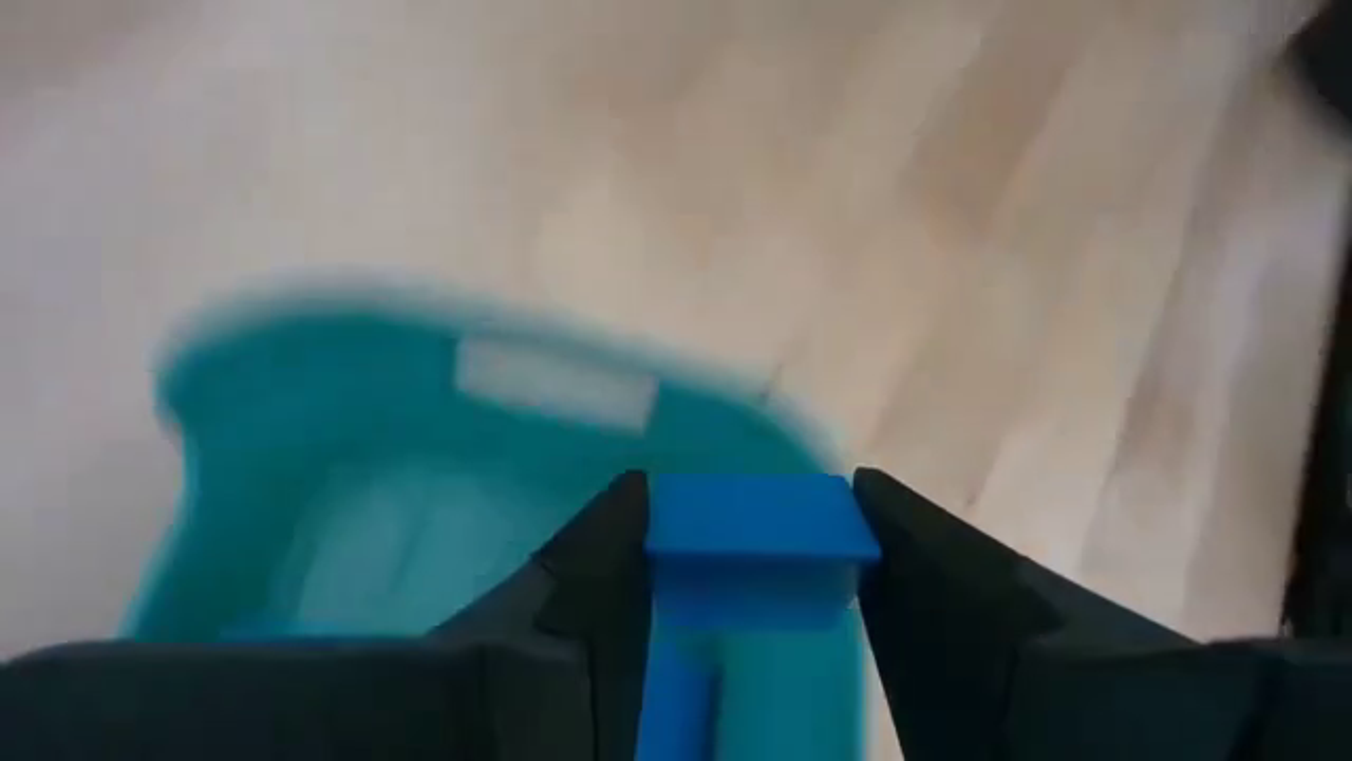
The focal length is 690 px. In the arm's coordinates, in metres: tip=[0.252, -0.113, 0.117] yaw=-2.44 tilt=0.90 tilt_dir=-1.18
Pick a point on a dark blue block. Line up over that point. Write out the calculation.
Dark blue block: at (763, 525)
Spot straight below the gripper: (745, 507)
Offset right in the image ≈ -0.007 m (measured in the arm's xy plane; from this camera angle, the point appears right of the landing spot)
Offset up in the image ≈ -0.008 m
Image right, in the arm's axes = (cos(yaw), sin(yaw)) = (cos(-2.44), sin(-2.44)) = (-0.764, -0.645)
Image up, in the arm's axes = (-sin(yaw), cos(yaw)) = (0.645, -0.764)
Move = offset right × image right + offset up × image up = -0.007 × (-0.764, -0.645) + (-0.008) × (0.645, -0.764) = (0.000, 0.011) m
New position = tip + move = (0.252, -0.113) + (0.000, 0.011) = (0.252, -0.102) m
Distance to move = √(0.000² + 0.011²) = 0.011 m
Lined up before the move (within 0.02 m)? 0.011 < 0.02, so yes
